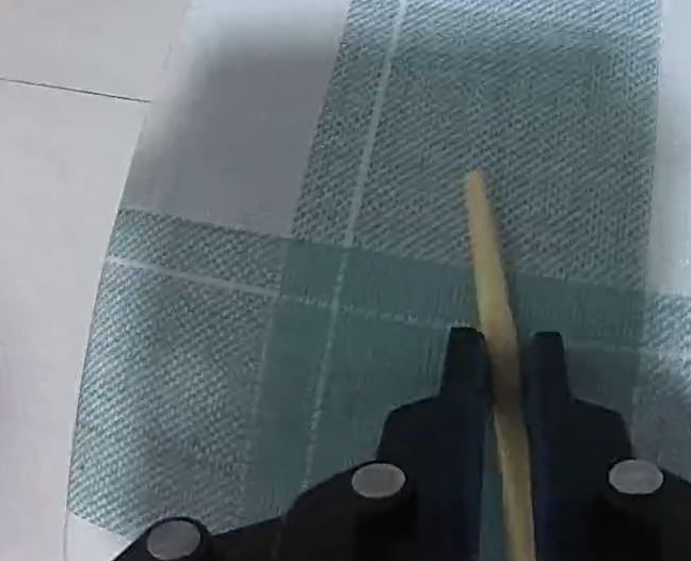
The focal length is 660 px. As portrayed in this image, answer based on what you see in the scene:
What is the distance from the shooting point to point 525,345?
4.90 inches

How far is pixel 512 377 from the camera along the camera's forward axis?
12.2cm

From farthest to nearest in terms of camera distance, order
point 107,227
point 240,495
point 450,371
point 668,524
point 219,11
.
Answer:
point 107,227 → point 219,11 → point 240,495 → point 450,371 → point 668,524

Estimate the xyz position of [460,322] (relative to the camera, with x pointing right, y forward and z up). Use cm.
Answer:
(2.2, 12.8, -0.8)

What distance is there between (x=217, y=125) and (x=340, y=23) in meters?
0.04

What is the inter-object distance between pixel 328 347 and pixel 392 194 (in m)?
0.03

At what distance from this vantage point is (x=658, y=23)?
0.428 feet

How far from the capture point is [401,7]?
144 mm

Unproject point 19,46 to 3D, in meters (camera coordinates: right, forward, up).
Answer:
(-0.421, 0.713, 0.266)

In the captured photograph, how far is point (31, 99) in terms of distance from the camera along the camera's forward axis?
69.1 centimetres

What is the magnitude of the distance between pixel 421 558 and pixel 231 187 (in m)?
0.09

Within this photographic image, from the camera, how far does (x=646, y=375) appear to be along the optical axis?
119mm

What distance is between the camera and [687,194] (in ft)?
0.40

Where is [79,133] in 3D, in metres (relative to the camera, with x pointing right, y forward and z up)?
(-0.296, 0.664, 0.146)

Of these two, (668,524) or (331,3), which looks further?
(331,3)

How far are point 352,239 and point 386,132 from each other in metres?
0.02

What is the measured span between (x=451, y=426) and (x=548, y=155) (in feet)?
0.22

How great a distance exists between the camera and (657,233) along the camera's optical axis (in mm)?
123

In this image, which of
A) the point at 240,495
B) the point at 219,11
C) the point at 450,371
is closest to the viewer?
the point at 450,371

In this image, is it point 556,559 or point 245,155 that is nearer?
point 556,559

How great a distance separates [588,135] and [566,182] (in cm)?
1.2

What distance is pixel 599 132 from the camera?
0.13 meters
